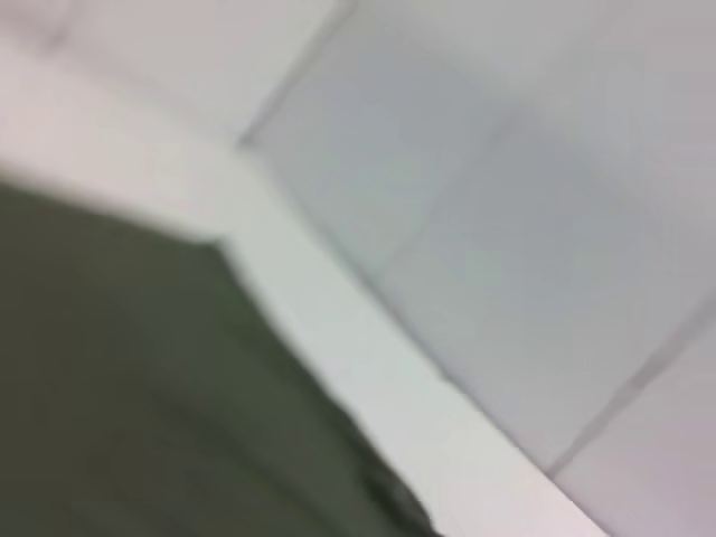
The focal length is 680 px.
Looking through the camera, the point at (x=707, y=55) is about 82.2 cm away.
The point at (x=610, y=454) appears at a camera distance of 82.0 cm.
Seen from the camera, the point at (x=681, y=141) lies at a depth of 82.4 cm.
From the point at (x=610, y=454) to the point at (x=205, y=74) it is 79.8 cm.
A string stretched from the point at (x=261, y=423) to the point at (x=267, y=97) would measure 72.8 cm.
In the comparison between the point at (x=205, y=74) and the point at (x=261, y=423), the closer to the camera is the point at (x=261, y=423).
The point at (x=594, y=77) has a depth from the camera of 88.7 cm.
